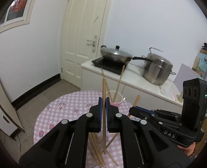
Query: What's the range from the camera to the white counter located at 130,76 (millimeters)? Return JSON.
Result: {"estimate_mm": 655}
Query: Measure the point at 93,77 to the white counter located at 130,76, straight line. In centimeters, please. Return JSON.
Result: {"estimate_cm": 31.3}
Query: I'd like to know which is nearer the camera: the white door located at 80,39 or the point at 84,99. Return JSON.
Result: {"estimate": "point at 84,99"}
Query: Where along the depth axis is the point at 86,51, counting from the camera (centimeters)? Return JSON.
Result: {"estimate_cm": 116.0}
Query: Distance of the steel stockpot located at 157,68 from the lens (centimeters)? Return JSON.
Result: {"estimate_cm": 54.9}
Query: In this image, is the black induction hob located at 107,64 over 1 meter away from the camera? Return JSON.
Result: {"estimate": false}
